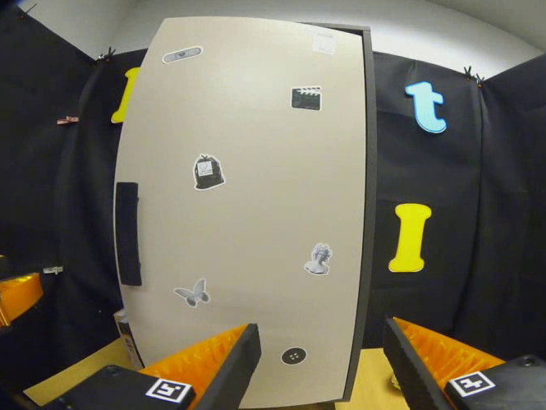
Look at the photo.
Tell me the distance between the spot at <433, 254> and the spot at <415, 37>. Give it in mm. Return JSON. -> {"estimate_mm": 1232}
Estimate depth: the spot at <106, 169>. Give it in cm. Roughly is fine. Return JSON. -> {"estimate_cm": 80}
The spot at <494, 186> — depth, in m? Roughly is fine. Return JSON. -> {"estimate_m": 0.76}
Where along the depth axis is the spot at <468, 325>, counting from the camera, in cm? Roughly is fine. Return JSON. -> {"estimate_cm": 76}
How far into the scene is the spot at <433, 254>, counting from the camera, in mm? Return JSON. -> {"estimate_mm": 869}
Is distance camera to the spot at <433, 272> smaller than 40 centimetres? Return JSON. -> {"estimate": false}
